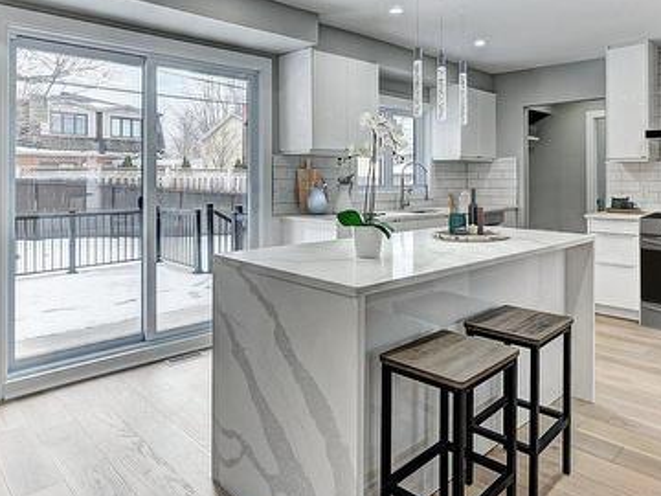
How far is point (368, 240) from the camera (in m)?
2.109
